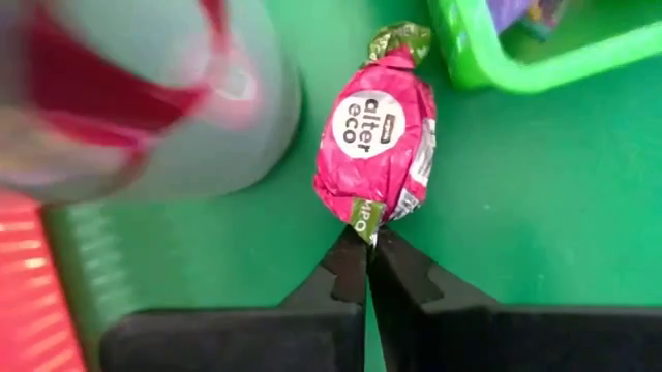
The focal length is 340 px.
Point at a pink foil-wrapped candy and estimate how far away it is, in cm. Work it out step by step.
Pixel: (374, 140)
Edge pixels: (359, 235), (401, 23)
Size in the image = sqrt((401 - 359)**2 + (235 - 23)**2) = 216 px
Real size ~ 6.6 cm
Depth = focal length * real size / size in the image = 340 * 6.6 / 216 = 10.4 cm
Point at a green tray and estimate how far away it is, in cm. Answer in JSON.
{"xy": [517, 52], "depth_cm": 11.1}
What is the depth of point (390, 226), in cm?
11.6
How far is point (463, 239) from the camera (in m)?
0.11
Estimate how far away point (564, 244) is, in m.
0.11
